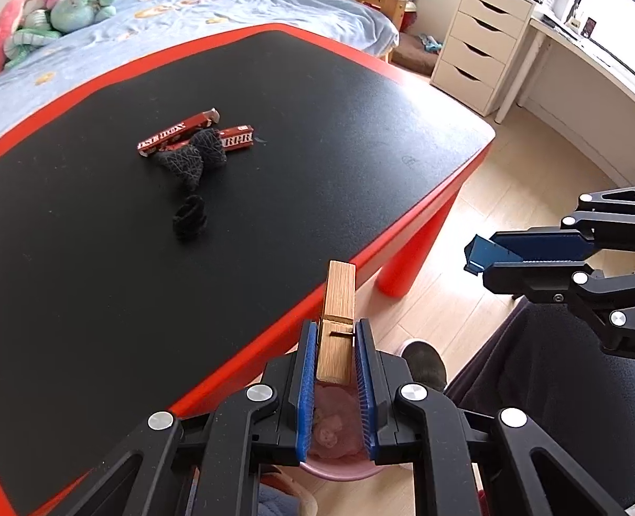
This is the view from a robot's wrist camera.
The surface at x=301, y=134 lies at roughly 32.0 cm from the camera.
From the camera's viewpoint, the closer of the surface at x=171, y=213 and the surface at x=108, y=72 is the surface at x=171, y=213.
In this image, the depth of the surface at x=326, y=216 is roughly 26.3 cm.
